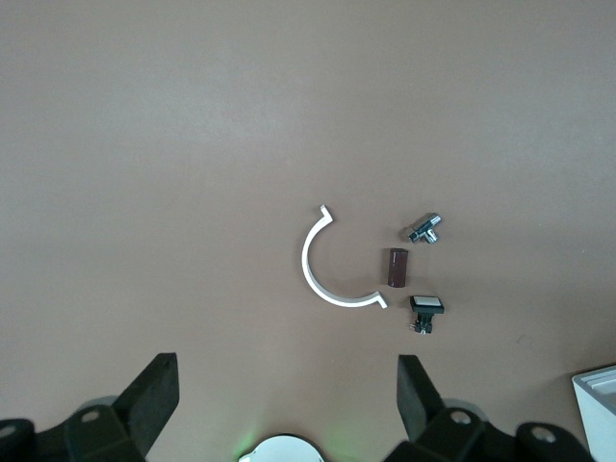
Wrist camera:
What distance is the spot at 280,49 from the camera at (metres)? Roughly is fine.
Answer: 0.58 metres
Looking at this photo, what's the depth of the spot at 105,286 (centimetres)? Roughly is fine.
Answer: 68 centimetres
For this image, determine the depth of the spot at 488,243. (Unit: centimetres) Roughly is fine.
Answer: 61 centimetres
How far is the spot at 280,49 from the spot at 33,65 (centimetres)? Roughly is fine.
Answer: 41 centimetres
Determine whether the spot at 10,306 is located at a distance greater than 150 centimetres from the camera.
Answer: nope
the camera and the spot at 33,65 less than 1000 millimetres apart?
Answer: yep
